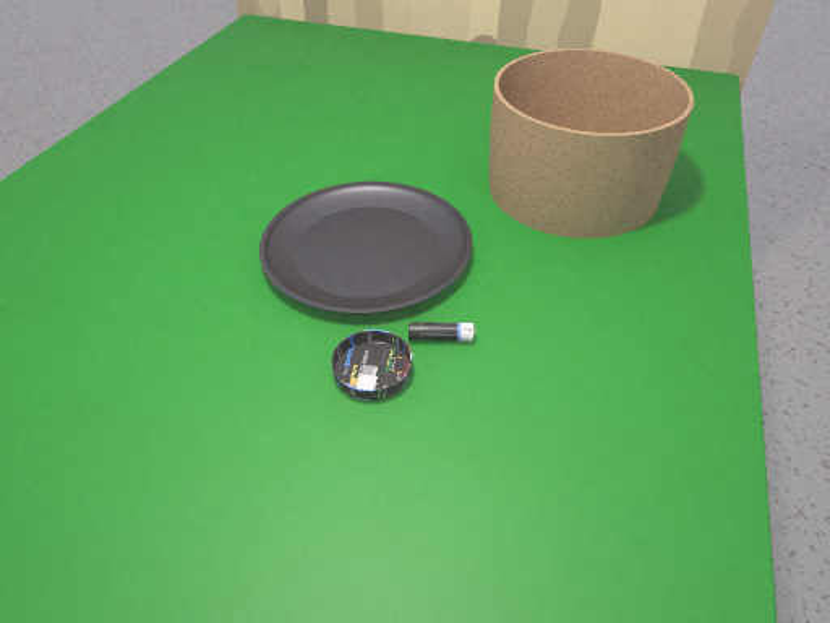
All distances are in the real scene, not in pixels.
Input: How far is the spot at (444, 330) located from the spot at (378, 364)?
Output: 5.7 cm
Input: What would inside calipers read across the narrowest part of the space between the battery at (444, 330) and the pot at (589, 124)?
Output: 14.8 cm
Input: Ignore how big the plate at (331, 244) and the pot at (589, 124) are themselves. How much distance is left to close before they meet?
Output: 4.8 cm
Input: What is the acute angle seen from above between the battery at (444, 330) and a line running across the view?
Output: 1 deg
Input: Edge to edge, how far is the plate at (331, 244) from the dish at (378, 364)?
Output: 1.8 cm
